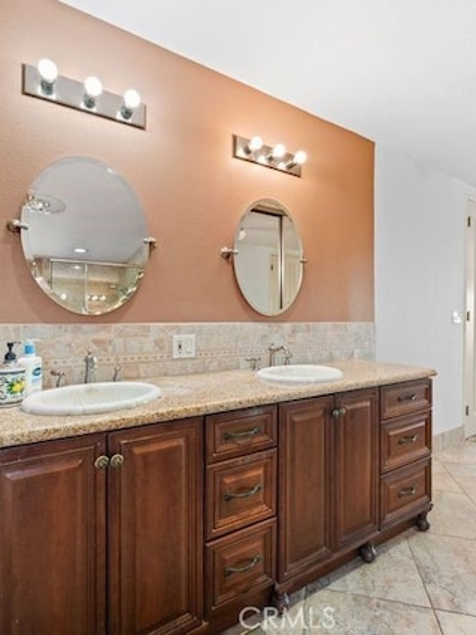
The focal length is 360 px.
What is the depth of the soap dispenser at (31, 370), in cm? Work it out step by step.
Edges: (25, 340), (38, 391)
Actual span ≈ 18.7 cm
Apparent span = √((38 - 25)² + (391 - 340)²) = 53 px
Depth = focal length × actual span / apparent span = 360 × 18.7 / 53 = 127.0 cm
